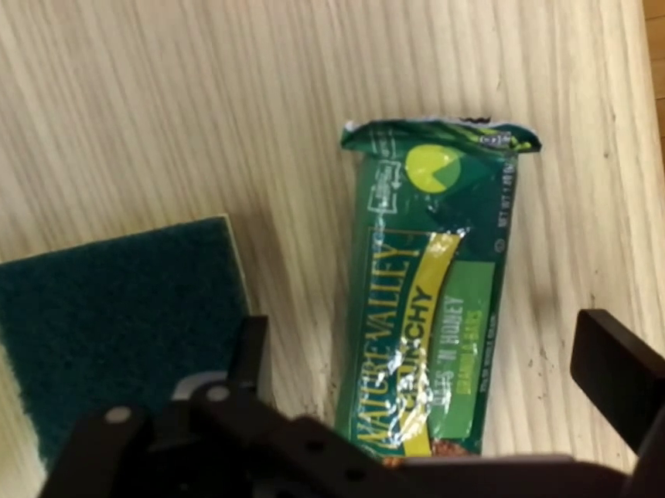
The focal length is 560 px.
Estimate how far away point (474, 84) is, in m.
0.17
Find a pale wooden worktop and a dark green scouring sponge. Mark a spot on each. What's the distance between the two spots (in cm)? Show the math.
Pale wooden worktop: pixel (126, 155), depth ≈ 16.7 cm
Dark green scouring sponge: pixel (117, 309), depth ≈ 16.0 cm
Difference in the image plane ≈ 4.5 cm
Depth difference = 16.7 - 16.0 = 0.7 cm
Distance = sqrt(difference in the image plane^2 + depth difference^2) = sqrt(4.5^2 + 0.7^2) = 4.6 cm
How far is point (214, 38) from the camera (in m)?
0.16
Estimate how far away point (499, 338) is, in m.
0.18
